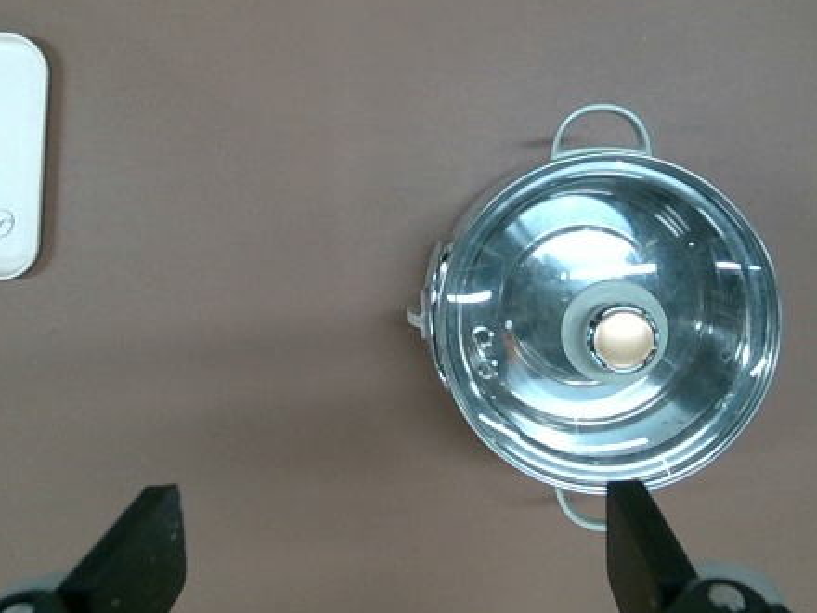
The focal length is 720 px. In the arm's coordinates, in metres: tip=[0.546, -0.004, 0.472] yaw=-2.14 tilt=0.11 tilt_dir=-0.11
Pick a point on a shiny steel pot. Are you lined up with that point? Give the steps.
Shiny steel pot: pixel (596, 314)
Where the gripper would land: (449, 308)
Offset right in the picture ≈ 0.097 m
Offset up in the picture ≈ 0.002 m
Picture right, in the arm's axes = (cos(yaw), sin(yaw)) = (cos(-2.14), sin(-2.14)) = (-0.539, -0.842)
Picture up, in the arm's axes = (-sin(yaw), cos(yaw)) = (0.842, -0.539)
Move = offset right · picture right + offset up · picture up = 0.097 · (-0.539, -0.842) + 0.002 · (0.842, -0.539) = (-0.051, -0.083) m
Target = tip + move = (0.546, -0.004) + (-0.051, -0.083) = (0.495, -0.087) m
Distance to move = √((-0.051)² + (-0.083)²) = 0.097 m
Lined up (within 0.02 m)? 0.097 ≥ 0.02, so no
